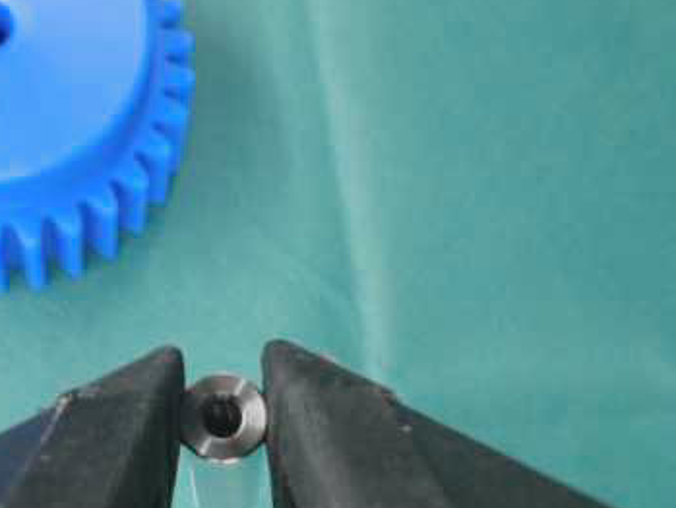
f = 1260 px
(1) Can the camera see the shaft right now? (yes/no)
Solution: Yes
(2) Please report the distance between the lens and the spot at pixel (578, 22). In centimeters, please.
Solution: Around 29.5 centimetres
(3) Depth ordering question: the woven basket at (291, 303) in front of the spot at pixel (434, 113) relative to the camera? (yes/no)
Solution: Not in this picture
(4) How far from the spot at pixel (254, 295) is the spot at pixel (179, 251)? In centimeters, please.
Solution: Around 1.9 centimetres
